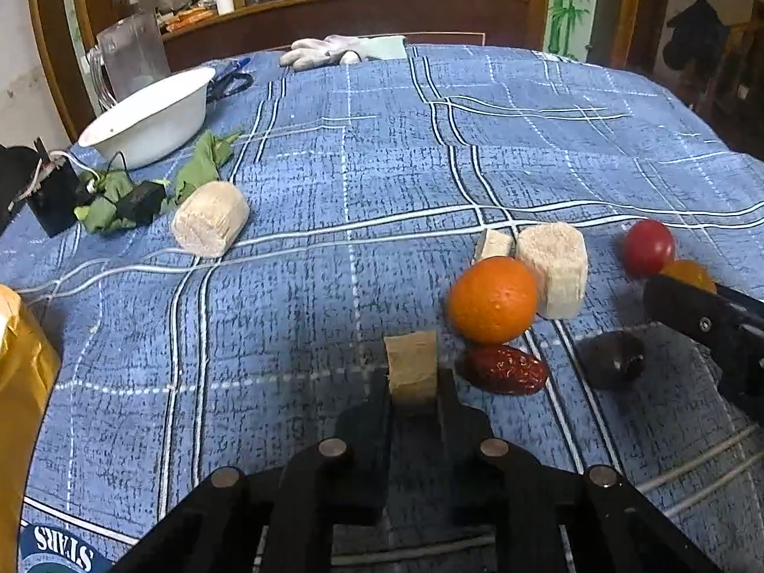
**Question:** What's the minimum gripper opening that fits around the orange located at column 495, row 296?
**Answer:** Around 0.031 m across.

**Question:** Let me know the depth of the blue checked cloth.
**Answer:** It's 0.198 m away.

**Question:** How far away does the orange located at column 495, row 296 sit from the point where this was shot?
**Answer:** Somewhere near 0.112 m.

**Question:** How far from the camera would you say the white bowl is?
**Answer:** I'd estimate 0.197 m.

